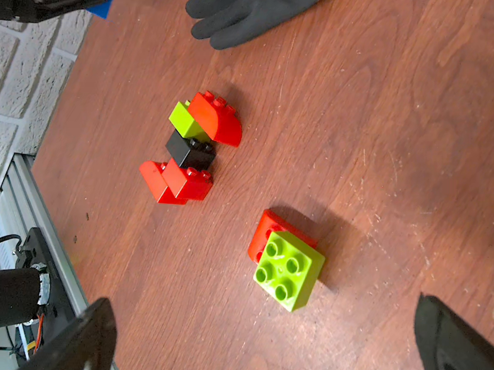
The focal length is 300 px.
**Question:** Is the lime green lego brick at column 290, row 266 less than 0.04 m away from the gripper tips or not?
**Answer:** No.

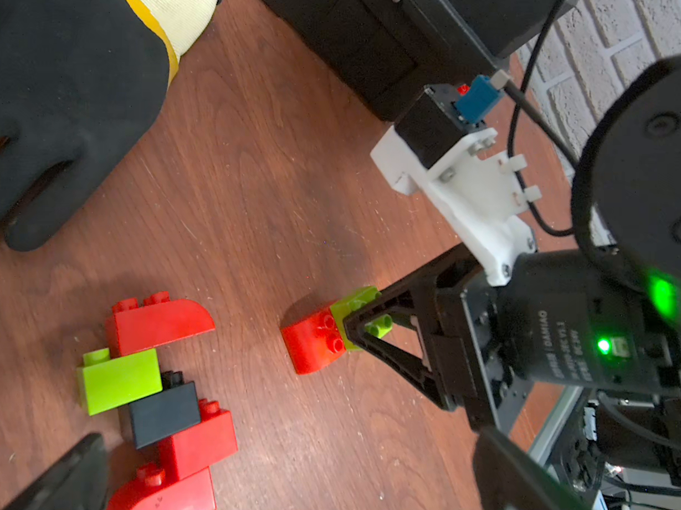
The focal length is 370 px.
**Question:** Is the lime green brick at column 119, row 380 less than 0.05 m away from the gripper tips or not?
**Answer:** No.

